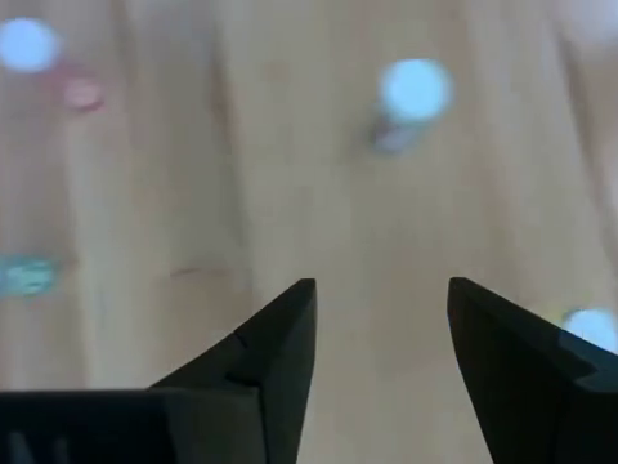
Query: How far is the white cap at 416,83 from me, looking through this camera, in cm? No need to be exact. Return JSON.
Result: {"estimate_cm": 17}
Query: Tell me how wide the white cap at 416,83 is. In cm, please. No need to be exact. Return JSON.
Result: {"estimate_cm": 3}
